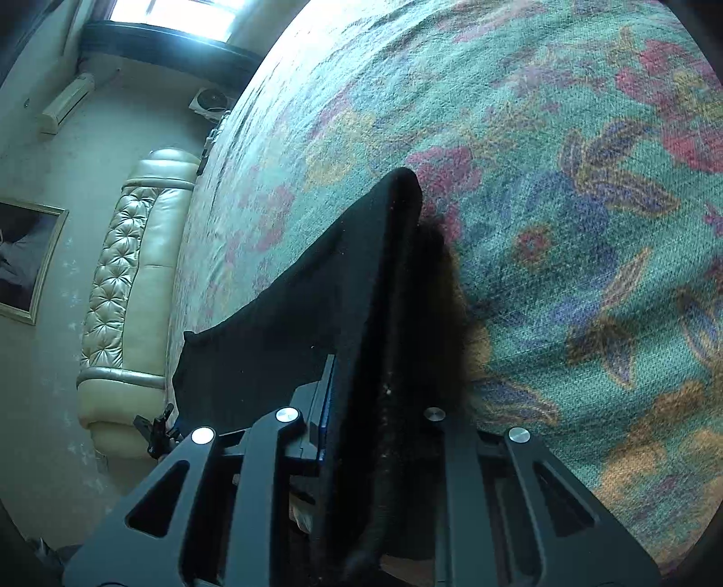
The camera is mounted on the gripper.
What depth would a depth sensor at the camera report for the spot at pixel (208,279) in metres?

That's 0.434 m.

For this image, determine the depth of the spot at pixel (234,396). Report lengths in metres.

The depth is 0.243 m.

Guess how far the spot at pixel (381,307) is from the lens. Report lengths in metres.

Somewhere near 0.095 m.

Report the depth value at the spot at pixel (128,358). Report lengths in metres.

The camera is 1.009 m from the spot at pixel (128,358).

